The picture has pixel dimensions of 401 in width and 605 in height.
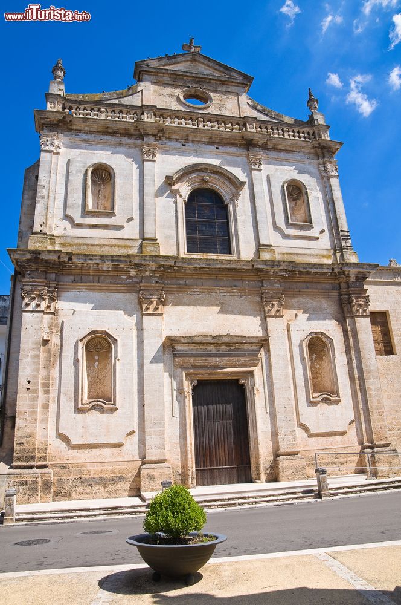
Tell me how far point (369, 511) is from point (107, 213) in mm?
11516

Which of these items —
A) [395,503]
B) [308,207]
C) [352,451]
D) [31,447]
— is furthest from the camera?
[308,207]

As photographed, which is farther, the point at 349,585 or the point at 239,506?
the point at 239,506

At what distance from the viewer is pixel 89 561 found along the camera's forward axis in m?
6.50

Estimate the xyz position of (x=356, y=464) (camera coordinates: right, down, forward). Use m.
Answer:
(5.03, 5.22, 14.85)

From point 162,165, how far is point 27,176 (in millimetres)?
4988

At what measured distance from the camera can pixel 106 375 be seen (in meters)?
13.9

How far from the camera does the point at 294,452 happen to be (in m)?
14.0

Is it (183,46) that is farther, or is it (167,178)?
(183,46)

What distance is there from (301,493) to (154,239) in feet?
29.0

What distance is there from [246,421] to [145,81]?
13100mm

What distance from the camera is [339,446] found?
14.8 meters

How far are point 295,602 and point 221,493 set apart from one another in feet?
26.2

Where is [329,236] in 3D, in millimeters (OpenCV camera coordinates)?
(4892, -2486, 17438)

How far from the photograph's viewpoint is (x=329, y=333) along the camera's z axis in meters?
15.9

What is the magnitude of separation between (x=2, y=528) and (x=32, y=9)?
43.5 feet

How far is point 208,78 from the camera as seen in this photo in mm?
18266

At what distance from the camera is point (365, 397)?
15398 mm

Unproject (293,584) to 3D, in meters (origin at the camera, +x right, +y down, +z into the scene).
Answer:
(1.02, 3.09, 5.05)

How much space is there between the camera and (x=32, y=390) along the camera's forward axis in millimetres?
12820

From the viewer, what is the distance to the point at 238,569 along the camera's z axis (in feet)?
18.5

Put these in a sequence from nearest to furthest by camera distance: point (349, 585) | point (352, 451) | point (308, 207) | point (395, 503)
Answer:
point (349, 585), point (395, 503), point (352, 451), point (308, 207)

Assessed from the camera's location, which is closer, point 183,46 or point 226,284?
point 226,284
